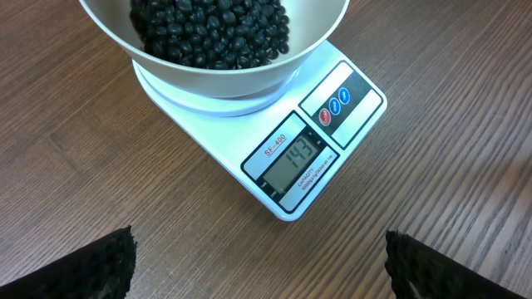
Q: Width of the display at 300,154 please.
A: about 2.0 cm
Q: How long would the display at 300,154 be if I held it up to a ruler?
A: about 5.0 cm
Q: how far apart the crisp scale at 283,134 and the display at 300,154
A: about 2.1 cm
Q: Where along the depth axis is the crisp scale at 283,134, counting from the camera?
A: about 22.3 cm
